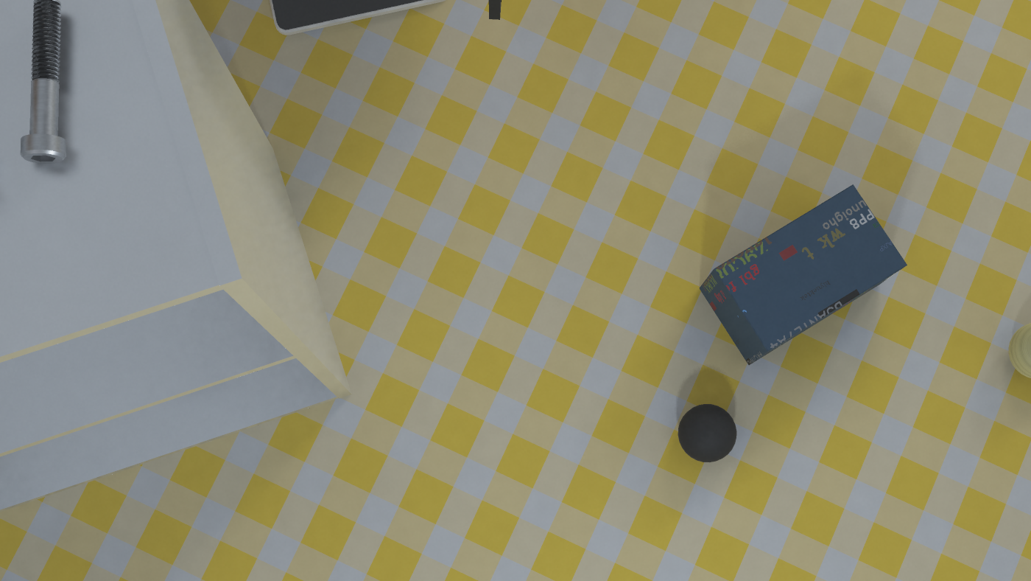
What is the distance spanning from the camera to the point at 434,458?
1035 mm

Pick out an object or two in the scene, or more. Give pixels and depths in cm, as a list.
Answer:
- box (801, 274): 98.7 cm

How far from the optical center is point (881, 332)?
105.7cm

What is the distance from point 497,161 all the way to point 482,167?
1.2 centimetres

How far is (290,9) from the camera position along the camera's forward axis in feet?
3.579

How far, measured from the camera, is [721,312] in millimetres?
1039

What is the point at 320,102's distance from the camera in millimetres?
1086

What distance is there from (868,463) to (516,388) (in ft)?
0.885

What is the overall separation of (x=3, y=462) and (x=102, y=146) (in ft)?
1.621

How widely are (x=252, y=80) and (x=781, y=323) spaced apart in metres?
0.450

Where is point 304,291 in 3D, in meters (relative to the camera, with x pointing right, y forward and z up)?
(-0.140, 0.919, -0.001)

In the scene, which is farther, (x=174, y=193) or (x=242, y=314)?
(x=242, y=314)

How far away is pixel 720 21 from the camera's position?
1.102 metres

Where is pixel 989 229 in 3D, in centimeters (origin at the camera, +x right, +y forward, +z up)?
(36.7, 107.3, 4.7)

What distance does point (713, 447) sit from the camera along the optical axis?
39.39 inches

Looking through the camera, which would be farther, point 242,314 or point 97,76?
point 242,314

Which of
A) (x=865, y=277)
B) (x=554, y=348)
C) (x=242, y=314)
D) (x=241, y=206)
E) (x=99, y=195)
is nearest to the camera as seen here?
(x=99, y=195)

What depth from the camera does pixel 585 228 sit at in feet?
3.508
